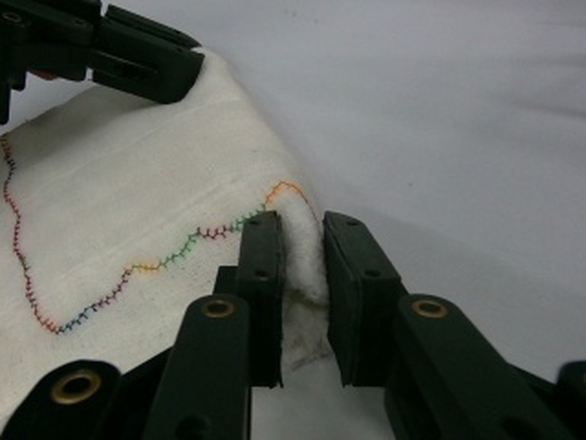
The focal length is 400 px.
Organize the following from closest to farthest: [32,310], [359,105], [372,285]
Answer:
[372,285] → [32,310] → [359,105]

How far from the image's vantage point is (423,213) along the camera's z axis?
0.12 meters

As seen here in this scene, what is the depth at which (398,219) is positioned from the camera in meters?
0.12

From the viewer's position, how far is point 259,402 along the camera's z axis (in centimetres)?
10.3

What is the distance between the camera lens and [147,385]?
60mm

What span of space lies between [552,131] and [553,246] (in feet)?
0.13

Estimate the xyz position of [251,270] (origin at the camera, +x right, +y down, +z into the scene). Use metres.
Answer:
(-0.008, 0.009, 0.073)

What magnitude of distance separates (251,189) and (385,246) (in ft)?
0.14

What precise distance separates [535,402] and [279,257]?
0.05 m

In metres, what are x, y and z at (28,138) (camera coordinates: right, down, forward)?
(-0.122, -0.038, 0.175)

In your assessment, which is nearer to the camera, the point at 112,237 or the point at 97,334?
the point at 97,334

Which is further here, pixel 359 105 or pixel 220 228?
pixel 359 105

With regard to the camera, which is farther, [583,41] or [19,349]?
[583,41]

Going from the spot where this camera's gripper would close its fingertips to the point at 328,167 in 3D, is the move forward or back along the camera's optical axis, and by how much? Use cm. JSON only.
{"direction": "forward", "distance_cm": 2.6}

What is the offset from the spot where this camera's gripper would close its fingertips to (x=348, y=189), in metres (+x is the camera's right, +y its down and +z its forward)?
(0.017, -0.016, 0.019)

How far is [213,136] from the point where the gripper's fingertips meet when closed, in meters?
0.05

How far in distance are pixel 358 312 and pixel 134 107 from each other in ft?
0.46

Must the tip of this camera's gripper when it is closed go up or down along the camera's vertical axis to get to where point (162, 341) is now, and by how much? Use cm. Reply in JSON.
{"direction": "down", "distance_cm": 2.3}

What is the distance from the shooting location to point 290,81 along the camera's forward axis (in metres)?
0.17

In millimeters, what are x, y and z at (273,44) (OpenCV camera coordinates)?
(-9, -81, 184)

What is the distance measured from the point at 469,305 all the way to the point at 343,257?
0.148 ft

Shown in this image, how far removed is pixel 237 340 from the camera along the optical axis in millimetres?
60

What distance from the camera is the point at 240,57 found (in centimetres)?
18.6

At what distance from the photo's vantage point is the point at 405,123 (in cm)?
13.9

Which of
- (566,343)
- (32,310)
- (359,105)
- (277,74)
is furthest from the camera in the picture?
(277,74)

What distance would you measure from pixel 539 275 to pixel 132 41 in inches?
6.01

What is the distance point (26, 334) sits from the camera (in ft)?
0.37
